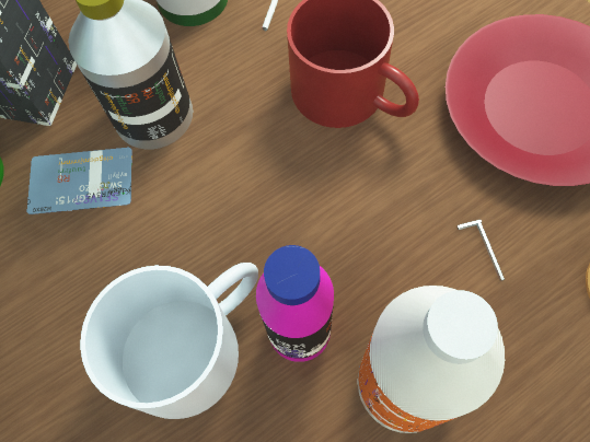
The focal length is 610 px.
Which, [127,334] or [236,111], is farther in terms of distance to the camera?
[236,111]

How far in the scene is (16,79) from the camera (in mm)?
469

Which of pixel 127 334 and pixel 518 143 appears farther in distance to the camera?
pixel 518 143

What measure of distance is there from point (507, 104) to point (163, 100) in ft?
0.947

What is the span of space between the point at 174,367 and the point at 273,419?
8.1cm

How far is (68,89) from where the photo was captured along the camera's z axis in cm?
54.6

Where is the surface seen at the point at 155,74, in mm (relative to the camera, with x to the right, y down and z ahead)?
(-101, -107, 441)

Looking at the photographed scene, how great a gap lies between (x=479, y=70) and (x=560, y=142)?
0.302ft

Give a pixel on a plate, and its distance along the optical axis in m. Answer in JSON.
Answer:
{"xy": [550, 100], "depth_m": 0.519}

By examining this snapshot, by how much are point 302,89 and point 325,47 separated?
7.4 cm

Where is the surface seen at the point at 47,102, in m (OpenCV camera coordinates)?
(-0.212, -0.102, 0.518)

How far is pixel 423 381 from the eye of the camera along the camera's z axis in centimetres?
29.1

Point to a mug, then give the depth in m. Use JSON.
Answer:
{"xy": [164, 339], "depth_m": 0.452}

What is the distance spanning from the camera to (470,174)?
0.500m

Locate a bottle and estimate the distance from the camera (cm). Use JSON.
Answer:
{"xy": [296, 303], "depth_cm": 32.5}

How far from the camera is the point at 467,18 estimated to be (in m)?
0.561

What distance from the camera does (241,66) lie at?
54.9cm

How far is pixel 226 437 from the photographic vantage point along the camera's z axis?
0.429 m

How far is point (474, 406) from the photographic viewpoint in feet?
0.992
